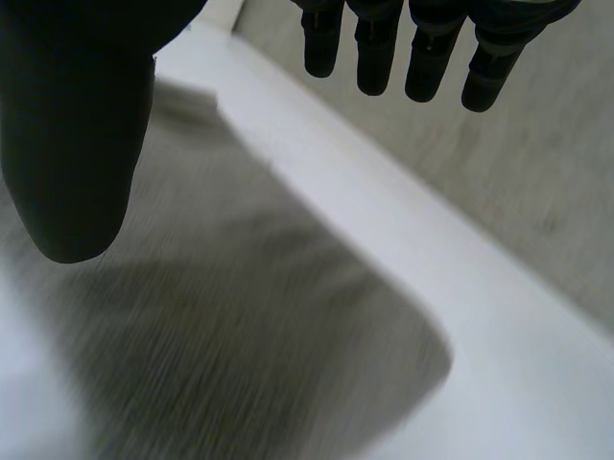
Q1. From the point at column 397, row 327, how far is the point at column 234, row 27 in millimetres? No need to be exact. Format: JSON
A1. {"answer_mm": 857}

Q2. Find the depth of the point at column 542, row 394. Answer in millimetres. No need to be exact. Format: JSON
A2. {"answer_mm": 299}

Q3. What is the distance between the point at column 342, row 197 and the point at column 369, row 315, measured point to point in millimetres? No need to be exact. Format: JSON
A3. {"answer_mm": 164}

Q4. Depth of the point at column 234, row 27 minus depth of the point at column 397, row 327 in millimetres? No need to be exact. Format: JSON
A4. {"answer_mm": 619}

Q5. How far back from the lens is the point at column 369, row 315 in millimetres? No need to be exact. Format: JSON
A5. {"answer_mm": 266}

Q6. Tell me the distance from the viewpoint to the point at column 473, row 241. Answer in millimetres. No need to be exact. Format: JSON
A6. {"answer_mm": 534}

